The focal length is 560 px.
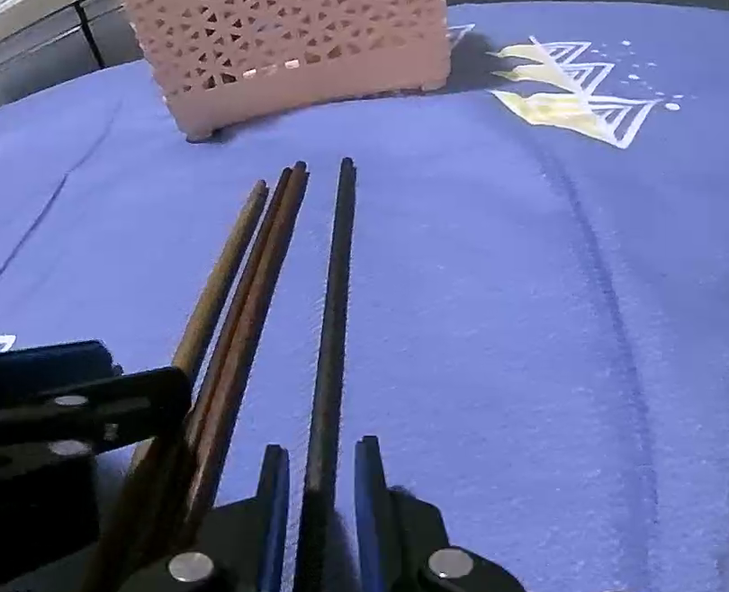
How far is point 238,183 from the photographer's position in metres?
0.245

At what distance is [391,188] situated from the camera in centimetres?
21.9

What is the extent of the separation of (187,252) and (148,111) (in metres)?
0.178

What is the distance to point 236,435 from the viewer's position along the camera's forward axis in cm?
15.2

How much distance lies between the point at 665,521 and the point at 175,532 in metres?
0.124

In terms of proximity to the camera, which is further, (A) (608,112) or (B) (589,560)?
(A) (608,112)

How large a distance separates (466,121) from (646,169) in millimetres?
86

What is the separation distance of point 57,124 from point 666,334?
0.427 m

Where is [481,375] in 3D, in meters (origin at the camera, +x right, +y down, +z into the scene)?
(0.033, 0.022, 0.151)

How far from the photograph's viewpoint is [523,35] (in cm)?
32.7

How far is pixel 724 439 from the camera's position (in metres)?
0.120

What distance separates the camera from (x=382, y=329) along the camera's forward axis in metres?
0.169

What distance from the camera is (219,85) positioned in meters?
0.267

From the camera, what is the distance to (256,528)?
87 millimetres

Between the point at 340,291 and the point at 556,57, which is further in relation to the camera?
the point at 556,57

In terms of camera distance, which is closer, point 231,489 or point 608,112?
point 231,489

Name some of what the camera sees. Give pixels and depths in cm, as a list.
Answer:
- black chopstick [331,297]: 18.2 cm

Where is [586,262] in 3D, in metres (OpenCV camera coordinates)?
(0.073, -0.012, 0.173)
